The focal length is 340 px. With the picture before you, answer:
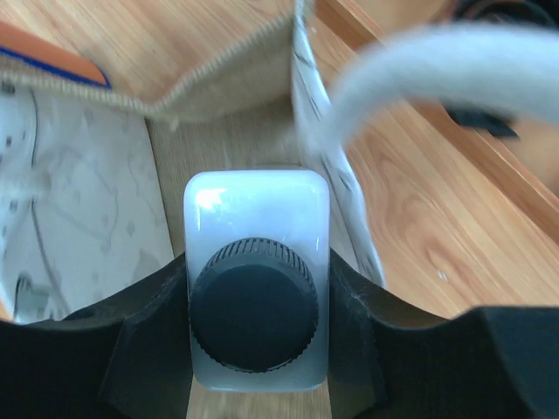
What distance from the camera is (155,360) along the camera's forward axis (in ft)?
0.26

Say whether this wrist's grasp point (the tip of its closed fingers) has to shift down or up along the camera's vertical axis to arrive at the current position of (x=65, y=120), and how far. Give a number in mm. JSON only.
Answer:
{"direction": "up", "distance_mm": 61}

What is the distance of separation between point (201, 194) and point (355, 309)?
5.6 cm

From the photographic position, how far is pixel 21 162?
0.14 m

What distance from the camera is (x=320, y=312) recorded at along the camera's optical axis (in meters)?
0.11

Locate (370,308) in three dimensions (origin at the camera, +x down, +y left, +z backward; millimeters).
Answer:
(24, -22, -79)

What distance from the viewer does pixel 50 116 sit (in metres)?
0.15

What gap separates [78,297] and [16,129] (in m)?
0.09

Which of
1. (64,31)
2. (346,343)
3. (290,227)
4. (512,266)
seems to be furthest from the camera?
(512,266)

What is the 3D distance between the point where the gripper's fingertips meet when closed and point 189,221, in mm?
50

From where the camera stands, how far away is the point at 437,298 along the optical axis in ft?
0.93

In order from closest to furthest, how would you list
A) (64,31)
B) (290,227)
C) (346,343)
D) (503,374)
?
(503,374) → (346,343) → (290,227) → (64,31)

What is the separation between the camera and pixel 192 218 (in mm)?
105

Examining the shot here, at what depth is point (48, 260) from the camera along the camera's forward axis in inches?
6.13

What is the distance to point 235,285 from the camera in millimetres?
90

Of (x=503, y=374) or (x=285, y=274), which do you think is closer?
(x=503, y=374)

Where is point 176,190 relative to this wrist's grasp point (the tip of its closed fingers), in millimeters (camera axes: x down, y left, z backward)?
(-33, 73, -121)

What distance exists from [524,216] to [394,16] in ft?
0.61

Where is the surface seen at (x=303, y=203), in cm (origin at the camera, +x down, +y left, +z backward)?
(-0.1, -0.8, -10.3)

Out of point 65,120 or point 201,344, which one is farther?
point 65,120

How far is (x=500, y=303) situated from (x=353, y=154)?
179 millimetres

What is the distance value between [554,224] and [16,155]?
33.0 centimetres

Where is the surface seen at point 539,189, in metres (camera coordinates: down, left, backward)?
(-0.011, -0.172, -0.221)

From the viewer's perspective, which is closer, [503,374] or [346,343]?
[503,374]

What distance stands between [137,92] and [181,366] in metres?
0.23

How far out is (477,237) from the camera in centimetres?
27.5

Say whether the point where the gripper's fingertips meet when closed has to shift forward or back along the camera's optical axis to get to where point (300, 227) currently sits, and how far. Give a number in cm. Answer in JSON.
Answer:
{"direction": "back", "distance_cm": 4.6}
